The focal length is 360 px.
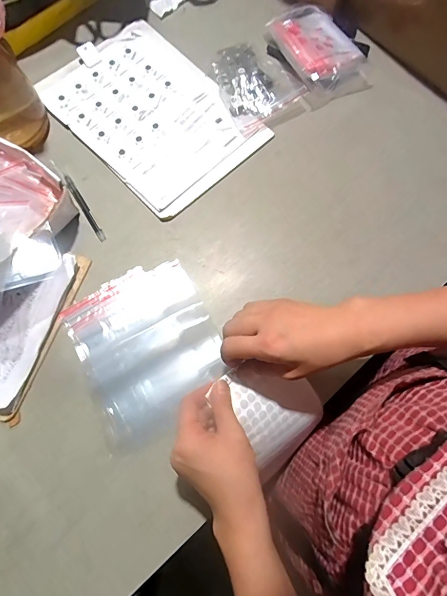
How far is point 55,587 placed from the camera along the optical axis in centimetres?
39.5

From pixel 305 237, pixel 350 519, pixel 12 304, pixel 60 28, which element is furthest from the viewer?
pixel 60 28

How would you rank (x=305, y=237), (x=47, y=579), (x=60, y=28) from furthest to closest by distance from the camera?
(x=60, y=28)
(x=305, y=237)
(x=47, y=579)

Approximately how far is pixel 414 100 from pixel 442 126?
6.7 centimetres

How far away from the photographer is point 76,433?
0.427 metres

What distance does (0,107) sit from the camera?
48.2 centimetres

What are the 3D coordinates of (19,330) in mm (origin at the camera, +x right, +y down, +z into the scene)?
(-257, 42, 457)

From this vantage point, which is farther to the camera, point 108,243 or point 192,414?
point 108,243

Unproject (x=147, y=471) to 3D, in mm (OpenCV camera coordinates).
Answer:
(-89, 203, 422)

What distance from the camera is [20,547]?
0.401 m

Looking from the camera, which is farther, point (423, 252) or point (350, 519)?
point (423, 252)

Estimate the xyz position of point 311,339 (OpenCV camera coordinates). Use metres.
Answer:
(0.083, 0.039, 0.344)

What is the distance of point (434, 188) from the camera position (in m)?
0.555

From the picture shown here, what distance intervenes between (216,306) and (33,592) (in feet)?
1.234

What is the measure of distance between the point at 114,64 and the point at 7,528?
0.673 meters

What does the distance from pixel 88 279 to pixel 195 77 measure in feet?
1.254

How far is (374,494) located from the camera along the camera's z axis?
0.322 m

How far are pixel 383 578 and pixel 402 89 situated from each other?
0.678m

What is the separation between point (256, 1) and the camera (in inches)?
25.77

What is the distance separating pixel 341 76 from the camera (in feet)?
1.904

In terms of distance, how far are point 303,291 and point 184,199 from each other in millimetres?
216

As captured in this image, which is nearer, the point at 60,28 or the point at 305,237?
the point at 305,237

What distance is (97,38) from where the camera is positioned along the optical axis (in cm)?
62.2
